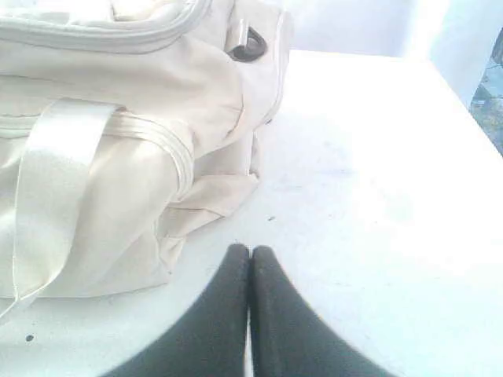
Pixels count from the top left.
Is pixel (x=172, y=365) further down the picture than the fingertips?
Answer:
Yes.
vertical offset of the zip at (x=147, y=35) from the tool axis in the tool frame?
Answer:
It's 2.6 inches up in the gripper's frame.
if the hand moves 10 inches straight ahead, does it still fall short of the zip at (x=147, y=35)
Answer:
No.
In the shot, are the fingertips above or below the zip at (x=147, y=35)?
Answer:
The fingertips appear below the zip at (x=147, y=35) in the shot.
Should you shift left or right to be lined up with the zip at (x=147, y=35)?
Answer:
That's left.
